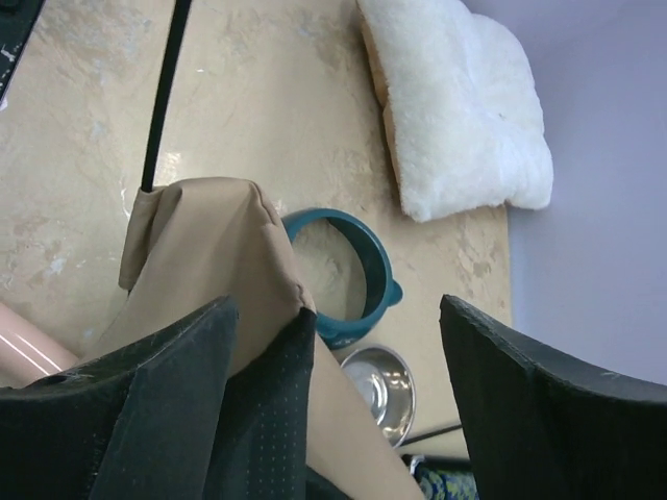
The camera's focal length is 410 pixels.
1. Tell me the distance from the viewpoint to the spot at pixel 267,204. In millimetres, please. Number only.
214
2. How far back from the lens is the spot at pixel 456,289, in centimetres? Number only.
61.8
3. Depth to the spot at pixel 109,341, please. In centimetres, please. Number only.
21.1
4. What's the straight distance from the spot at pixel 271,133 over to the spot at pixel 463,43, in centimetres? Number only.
31.1
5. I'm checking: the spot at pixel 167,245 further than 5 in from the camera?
yep
